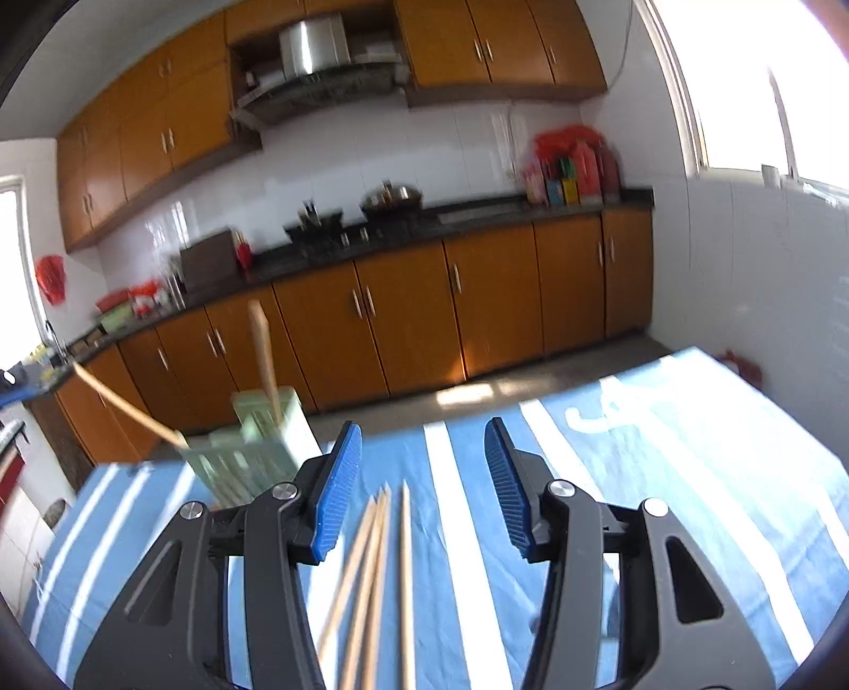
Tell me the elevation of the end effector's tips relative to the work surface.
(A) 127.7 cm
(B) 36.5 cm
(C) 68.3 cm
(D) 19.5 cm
D

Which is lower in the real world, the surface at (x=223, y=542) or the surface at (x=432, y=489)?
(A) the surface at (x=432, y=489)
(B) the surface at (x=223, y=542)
A

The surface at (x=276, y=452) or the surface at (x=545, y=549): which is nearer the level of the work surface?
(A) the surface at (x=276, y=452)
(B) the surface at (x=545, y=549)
A

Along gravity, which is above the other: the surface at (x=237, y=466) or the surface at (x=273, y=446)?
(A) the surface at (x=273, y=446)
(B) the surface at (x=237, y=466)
A

